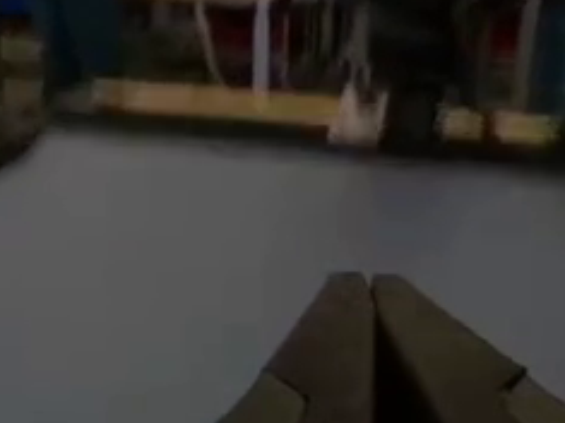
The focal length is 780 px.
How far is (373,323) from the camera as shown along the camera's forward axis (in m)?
0.089

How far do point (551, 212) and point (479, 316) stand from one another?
20.2 centimetres

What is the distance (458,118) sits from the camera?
79.1cm

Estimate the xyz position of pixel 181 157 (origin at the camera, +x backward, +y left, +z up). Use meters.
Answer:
(-0.752, 0.097, 0.052)

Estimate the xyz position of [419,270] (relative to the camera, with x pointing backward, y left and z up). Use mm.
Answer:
(-550, -97, -41)

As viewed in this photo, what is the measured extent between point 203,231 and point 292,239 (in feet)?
0.222

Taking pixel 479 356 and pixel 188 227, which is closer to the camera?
pixel 479 356

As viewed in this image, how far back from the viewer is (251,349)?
1.478 feet

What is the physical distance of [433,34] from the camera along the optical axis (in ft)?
2.298

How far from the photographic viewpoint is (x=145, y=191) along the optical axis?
2.197ft

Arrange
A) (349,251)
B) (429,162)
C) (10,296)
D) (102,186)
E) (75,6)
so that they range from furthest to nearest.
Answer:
(75,6) > (429,162) > (102,186) > (349,251) > (10,296)

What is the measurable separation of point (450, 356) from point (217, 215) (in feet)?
1.805

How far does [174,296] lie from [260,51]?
9.041 feet

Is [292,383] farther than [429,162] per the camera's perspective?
No

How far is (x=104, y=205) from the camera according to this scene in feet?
2.096

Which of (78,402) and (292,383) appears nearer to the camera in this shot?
(292,383)

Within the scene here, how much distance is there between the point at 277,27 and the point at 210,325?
9.129 ft

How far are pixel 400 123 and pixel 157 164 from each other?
0.238m

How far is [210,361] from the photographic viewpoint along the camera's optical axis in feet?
1.442

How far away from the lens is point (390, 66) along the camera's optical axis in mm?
743

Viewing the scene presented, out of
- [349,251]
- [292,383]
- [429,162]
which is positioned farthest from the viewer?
[429,162]

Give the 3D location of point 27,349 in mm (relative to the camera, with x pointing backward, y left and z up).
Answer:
(-445, 143, -78)

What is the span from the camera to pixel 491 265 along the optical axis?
557 mm
